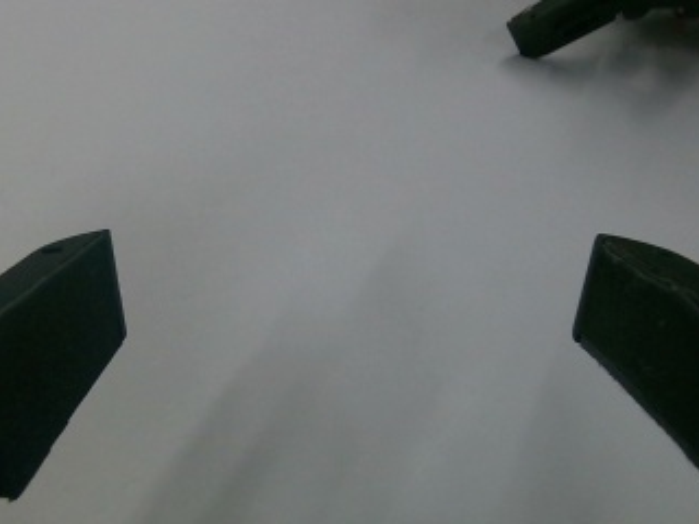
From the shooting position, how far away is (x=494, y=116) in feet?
0.71

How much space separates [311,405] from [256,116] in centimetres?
12.4

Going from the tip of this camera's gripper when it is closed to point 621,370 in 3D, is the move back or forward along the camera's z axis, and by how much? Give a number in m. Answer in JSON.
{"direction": "back", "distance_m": 0.029}

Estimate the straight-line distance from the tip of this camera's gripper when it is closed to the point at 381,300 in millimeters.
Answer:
55

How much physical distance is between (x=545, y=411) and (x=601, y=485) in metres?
0.02

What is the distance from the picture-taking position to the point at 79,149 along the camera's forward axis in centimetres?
18.5

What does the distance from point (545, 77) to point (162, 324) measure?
0.21 meters

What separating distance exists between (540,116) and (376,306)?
0.411 feet

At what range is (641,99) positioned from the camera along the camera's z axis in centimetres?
23.5

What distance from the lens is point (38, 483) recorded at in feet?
0.41

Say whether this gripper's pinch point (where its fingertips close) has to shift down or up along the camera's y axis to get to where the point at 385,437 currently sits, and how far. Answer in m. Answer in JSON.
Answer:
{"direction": "down", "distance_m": 0.051}

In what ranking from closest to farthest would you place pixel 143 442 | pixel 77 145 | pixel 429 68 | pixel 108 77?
pixel 143 442 → pixel 77 145 → pixel 108 77 → pixel 429 68

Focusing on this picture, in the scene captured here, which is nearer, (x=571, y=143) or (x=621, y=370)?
(x=621, y=370)

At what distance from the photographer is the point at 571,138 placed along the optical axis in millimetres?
215

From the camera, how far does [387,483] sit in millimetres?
136

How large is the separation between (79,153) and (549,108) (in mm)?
206

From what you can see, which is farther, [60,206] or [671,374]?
[60,206]

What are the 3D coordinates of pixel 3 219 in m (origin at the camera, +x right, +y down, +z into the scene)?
(-0.127, -0.016, 0.165)

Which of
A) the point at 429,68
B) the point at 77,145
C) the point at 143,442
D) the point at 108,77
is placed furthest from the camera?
the point at 429,68

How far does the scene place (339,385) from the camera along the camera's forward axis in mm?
149

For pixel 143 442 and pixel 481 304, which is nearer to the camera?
pixel 143 442

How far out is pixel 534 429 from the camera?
149 mm

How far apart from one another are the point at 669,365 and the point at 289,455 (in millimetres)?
99

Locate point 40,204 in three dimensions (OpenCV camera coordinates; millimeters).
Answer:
(-116, -22, 170)

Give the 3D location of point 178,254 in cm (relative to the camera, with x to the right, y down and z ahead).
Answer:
(-6.1, -0.3, 16.6)

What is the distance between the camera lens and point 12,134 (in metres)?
0.18

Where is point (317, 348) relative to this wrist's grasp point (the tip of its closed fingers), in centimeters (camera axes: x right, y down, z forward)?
(-1.3, 2.6, 4.2)
